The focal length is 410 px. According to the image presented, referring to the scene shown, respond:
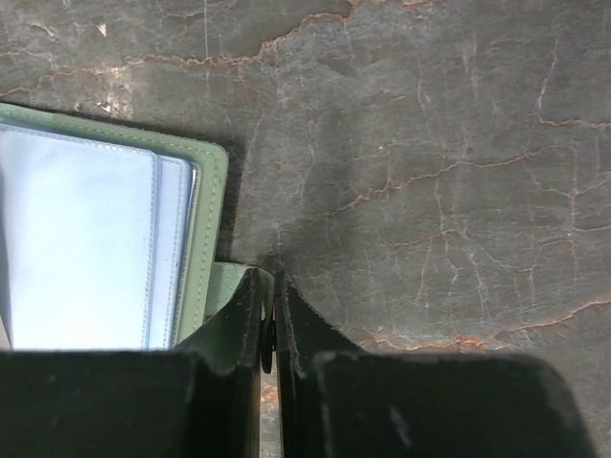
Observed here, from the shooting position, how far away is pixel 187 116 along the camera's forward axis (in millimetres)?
134

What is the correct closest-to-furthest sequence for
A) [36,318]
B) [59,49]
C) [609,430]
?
[59,49]
[36,318]
[609,430]

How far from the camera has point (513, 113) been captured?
5.51 inches

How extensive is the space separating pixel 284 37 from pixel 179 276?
0.088 metres

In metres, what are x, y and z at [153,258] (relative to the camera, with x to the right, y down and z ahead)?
(-0.054, 0.010, 0.143)

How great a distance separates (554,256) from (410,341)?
6.1 cm

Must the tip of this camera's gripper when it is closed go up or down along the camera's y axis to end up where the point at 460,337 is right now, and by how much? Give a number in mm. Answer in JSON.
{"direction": "down", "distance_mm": 26}

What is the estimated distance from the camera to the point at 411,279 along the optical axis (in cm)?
15.8

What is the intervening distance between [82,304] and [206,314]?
0.151 ft

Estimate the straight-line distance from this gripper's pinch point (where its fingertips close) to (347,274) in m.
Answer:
0.029

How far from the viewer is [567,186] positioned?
149 mm

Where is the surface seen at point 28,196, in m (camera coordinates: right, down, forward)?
(-0.094, -0.011, 0.132)

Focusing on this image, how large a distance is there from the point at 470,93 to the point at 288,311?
0.304 feet

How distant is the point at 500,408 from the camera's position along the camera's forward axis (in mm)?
33

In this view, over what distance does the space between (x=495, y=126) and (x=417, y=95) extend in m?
0.029

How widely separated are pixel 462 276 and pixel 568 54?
80mm

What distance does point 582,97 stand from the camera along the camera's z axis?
5.50 inches

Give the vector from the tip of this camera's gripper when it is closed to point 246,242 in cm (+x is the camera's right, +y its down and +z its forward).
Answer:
(-0.8, -1.2, 0.1)

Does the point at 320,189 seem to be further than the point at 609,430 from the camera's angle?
No

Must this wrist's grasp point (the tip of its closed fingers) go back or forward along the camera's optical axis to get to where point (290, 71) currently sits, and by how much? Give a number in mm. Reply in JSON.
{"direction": "back", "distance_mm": 18}

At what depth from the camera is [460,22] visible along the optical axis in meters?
0.130

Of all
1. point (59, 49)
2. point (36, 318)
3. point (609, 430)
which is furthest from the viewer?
point (609, 430)

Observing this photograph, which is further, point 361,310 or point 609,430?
point 609,430

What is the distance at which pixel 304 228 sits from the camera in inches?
5.86

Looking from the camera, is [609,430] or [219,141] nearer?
[219,141]

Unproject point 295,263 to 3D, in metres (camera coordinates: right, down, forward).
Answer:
(-0.004, 0.013, 0.153)

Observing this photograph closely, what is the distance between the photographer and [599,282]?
16.3 cm
